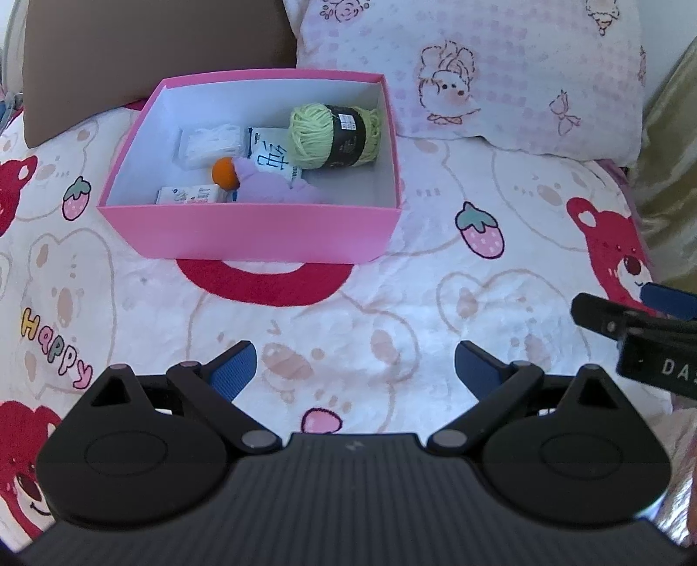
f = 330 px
Q1. How far does the camera sit from the spot at pixel (x=430, y=115)?
A1. approximately 413 millimetres

Q2. is the spot at pixel (x=99, y=314) closer than 200 millimetres to the camera
A2. no

Q3. Could you estimate how far the spot at pixel (x=464, y=115) is from the camera?
A3. approximately 412 millimetres

Q4. Which one's further back, the spot at pixel (x=315, y=417) or the spot at pixel (x=120, y=241)?
A4. the spot at pixel (x=120, y=241)

Q5. Compute the norm of the vector from the spot at pixel (x=430, y=115) to the spot at pixel (x=464, y=115).
A5. approximately 53 millimetres

Q6. Is the spot at pixel (x=448, y=353) or is the spot at pixel (x=316, y=426) the farther one from the camera?
A6. the spot at pixel (x=448, y=353)

Q7. Could you work out the distance between the spot at pixel (x=315, y=417) and the spot at pixel (x=448, y=353)?
A7. approximately 151 millimetres

Q8. Compute the norm of the vector from the spot at pixel (x=120, y=241) to the spot at pixel (x=316, y=426).
A8. approximately 319 millimetres

